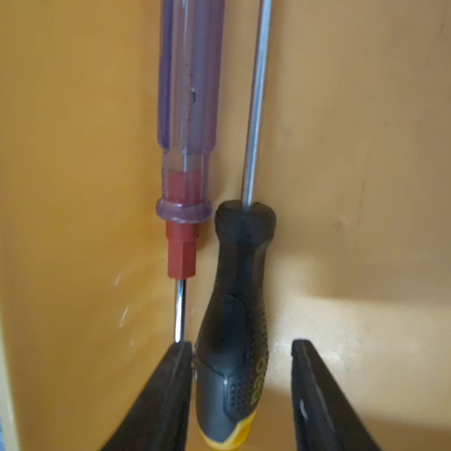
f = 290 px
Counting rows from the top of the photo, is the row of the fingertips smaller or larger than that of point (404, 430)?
smaller
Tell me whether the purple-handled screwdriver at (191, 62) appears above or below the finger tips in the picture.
above
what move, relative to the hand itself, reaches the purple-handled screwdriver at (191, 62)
left: 0.016 m, then up: 0.080 m, then forward: 0.037 m
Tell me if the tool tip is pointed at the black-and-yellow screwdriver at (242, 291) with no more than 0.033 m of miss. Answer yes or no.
yes
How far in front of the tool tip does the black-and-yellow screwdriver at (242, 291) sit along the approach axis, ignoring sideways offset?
approx. 0.010 m
